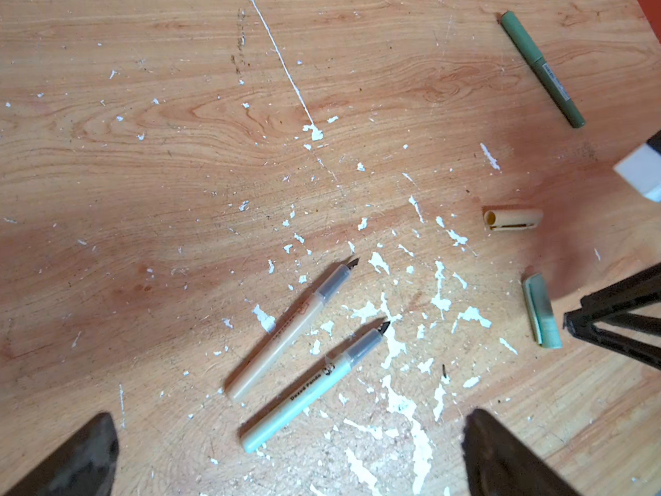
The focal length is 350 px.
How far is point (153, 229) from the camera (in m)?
0.23
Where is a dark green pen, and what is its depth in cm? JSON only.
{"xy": [542, 69], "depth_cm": 37.1}
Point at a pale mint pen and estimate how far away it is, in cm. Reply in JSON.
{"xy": [313, 384], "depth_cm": 22.2}
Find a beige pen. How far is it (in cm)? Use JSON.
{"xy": [292, 329], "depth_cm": 22.6}
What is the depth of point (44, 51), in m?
0.23
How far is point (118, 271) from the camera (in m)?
0.21
